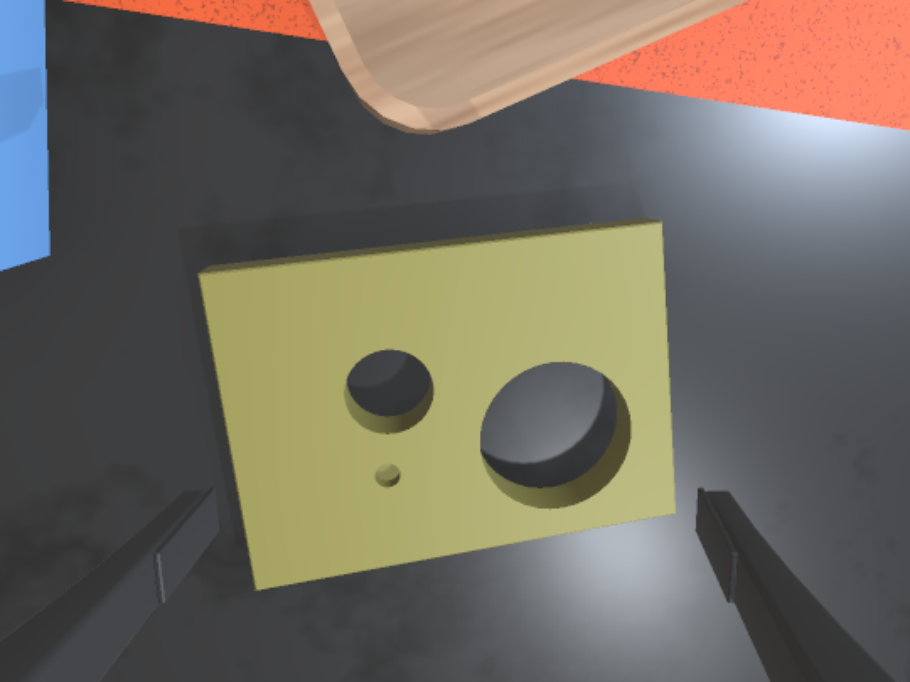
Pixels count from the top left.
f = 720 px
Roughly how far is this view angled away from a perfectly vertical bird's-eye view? About 16 deg
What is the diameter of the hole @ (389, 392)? About 2.4 centimeters
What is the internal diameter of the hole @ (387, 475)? About 0.7 centimeters
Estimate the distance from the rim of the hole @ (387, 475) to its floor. About 0.4 centimeters
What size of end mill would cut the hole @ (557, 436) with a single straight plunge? About 4.5 centimeters
